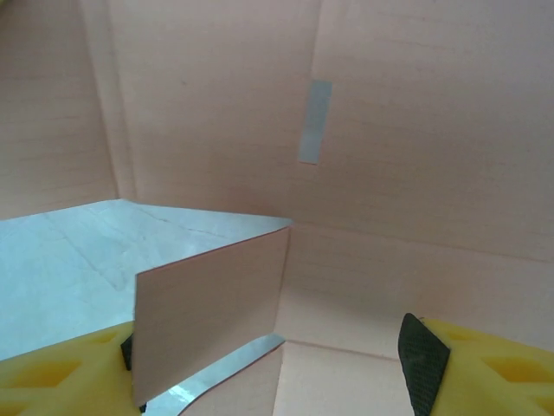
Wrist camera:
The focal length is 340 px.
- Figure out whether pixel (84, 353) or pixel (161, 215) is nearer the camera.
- Pixel (84, 353)
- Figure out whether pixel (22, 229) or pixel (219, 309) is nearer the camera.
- Pixel (219, 309)
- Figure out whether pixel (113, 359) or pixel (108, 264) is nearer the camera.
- Pixel (113, 359)
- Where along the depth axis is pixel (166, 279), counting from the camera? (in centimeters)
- Roughly 7.0 cm
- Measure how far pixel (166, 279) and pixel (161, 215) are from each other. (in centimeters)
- Roughly 8.4 cm
